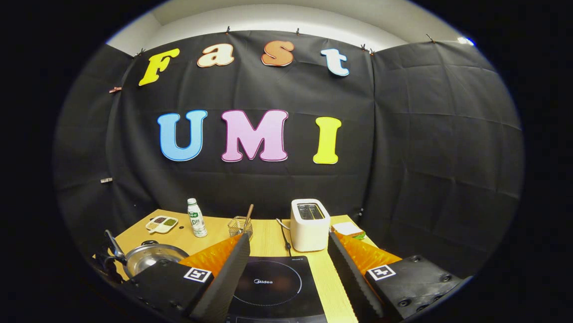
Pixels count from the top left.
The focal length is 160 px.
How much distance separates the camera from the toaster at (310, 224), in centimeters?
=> Roughly 49.2 centimeters
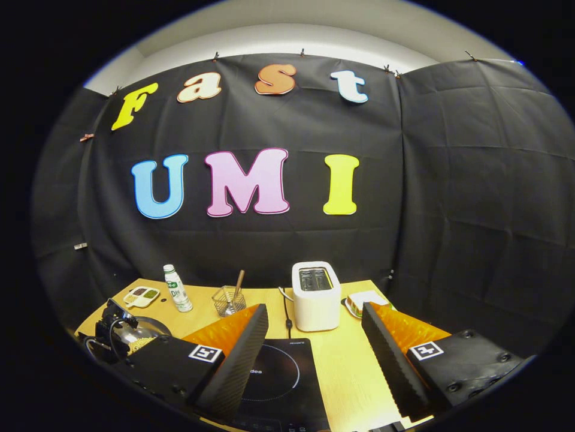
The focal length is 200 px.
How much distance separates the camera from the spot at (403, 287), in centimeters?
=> Roughly 85.8 centimeters
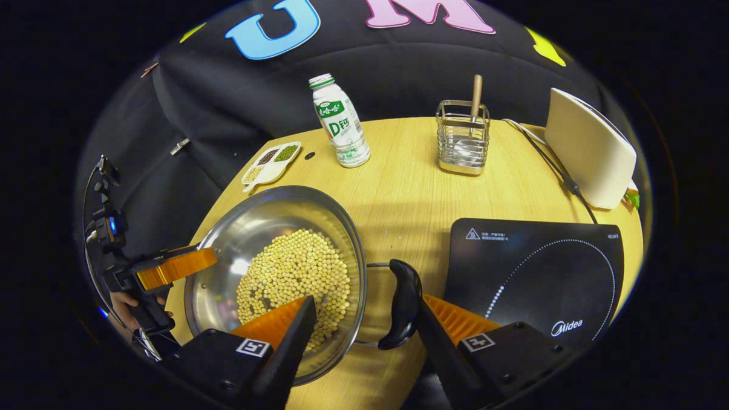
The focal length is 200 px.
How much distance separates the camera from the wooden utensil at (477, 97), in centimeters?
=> Roughly 23.9 centimeters
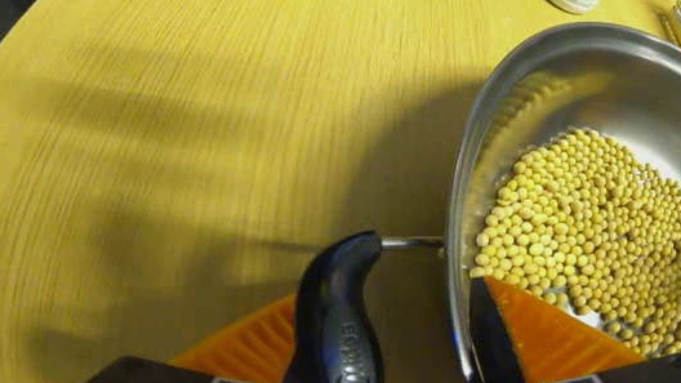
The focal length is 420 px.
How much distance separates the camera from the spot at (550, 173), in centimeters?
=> Roughly 20.8 centimeters
